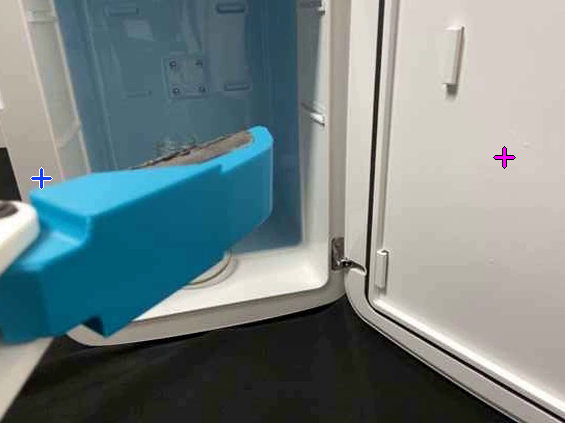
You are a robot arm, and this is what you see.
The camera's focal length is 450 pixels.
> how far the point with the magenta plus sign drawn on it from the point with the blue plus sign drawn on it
approximately 12.5 inches
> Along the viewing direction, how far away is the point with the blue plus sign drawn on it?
approximately 13.2 inches
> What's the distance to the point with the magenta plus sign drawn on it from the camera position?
approximately 10.8 inches
